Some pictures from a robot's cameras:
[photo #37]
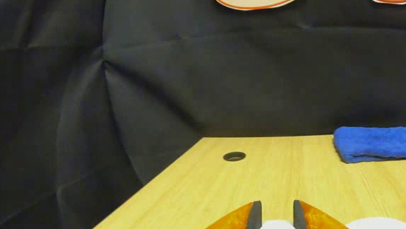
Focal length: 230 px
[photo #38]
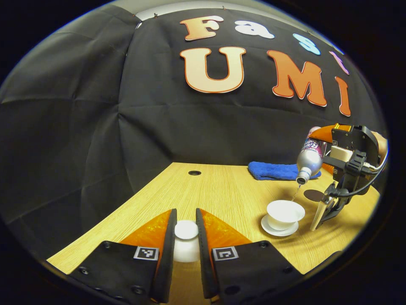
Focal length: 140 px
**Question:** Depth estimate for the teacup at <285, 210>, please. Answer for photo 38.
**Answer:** About 20.1 centimeters

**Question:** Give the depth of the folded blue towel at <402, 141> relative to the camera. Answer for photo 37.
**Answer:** About 35.3 centimeters

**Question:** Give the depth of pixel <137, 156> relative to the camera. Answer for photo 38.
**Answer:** About 64.9 centimeters

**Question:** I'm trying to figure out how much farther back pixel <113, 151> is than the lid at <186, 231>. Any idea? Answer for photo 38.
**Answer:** About 43.0 centimeters

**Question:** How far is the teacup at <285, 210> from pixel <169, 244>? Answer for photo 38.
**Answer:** About 23.0 centimeters

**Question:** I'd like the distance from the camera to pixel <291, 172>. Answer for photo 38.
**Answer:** About 50.5 centimeters

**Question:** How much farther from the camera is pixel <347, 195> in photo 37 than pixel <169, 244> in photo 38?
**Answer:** 21.6 centimeters

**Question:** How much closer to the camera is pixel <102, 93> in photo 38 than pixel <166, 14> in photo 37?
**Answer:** 17.8 centimeters

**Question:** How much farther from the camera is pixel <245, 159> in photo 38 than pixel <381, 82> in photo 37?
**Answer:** 23.6 centimeters

